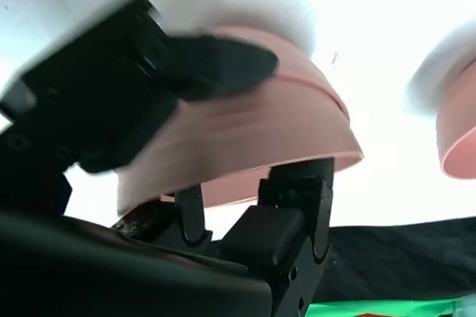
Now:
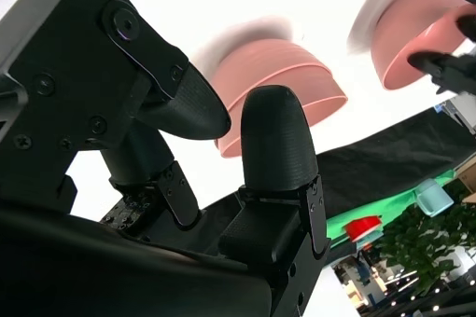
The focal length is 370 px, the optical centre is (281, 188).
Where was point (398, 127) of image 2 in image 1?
[455, 222]
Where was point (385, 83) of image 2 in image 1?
[446, 164]
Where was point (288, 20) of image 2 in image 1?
[313, 21]
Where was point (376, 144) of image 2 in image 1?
[423, 234]
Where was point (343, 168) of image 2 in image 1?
[377, 248]
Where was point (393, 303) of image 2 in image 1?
out of view
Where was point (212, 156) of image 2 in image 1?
hidden
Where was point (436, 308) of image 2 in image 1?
out of view
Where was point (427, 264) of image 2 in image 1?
out of view
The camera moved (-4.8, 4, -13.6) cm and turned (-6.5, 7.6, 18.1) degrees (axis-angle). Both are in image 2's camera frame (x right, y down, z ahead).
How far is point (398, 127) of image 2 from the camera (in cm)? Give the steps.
Same point in image 1: (455, 222)
Lens distortion: small
Without the rotation = (455, 222) rotated by (6.5, -7.6, -18.1) degrees = (395, 134)
Shift in y = 134 - 127 = 7 px, too small to triangulate
Estimated depth ~ 101.4 cm
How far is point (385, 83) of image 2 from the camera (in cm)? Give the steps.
Same point in image 1: (446, 164)
Lens distortion: small
Without the rotation = (446, 164) rotated by (6.5, -7.6, -18.1) degrees = (372, 82)
Shift in x = 372 - 385 = -13 px
Pixels from centre = 372 - 281 = 91 px
Depth = (focal length * move right - pixels from centre * move ahead) / shift = (370 * (-4.8) - 91 * (-13.6)) / (-13) = (-1776 - (-1237.6)) / (-13) = -538.4 / (-13) = 41.4 cm
